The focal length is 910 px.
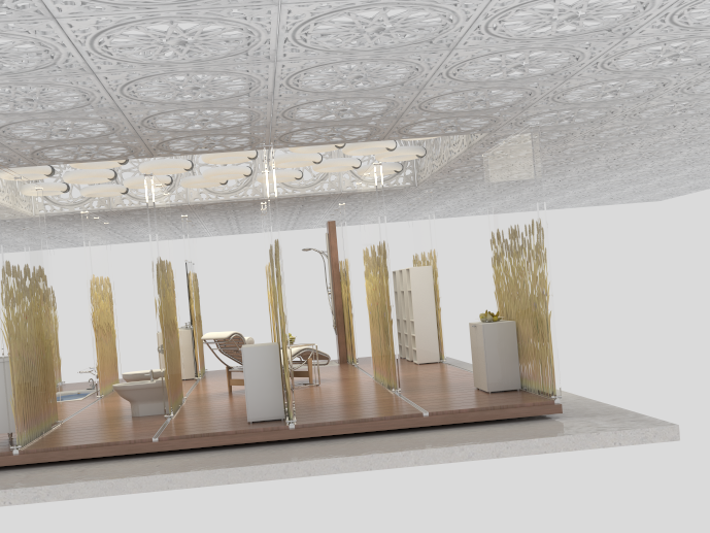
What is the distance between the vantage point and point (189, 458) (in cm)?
793

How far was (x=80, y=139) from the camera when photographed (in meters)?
8.44

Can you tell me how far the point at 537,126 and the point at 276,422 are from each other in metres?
3.71

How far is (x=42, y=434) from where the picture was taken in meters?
8.92

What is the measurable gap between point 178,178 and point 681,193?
1217 cm

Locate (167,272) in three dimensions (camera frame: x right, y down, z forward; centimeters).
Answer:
(-213, 7, 1029)

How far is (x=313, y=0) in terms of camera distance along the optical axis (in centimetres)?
511

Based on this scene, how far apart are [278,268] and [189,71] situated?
2483 millimetres

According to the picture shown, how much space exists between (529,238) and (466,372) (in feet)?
11.3

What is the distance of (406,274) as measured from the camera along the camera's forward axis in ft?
46.5

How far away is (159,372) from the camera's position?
10696 mm

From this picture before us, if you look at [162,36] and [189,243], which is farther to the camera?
[189,243]

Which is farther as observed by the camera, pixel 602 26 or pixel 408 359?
pixel 408 359

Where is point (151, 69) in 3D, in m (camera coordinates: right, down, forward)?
(-1.38, -1.34, 6.24)

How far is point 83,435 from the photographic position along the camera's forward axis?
8745 millimetres

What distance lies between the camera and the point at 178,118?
7.90 m

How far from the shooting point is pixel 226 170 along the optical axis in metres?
13.0

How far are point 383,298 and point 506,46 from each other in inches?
171

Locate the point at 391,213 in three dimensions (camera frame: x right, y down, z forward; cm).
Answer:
(77, -113, 1981)

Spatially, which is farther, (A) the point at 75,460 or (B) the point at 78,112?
(A) the point at 75,460

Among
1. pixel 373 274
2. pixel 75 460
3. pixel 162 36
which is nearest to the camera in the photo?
pixel 162 36

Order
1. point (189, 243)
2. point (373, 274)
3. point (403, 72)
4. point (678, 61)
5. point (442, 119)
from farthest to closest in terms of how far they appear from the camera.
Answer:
point (189, 243) > point (373, 274) > point (442, 119) > point (678, 61) > point (403, 72)

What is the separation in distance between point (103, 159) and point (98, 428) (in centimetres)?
282
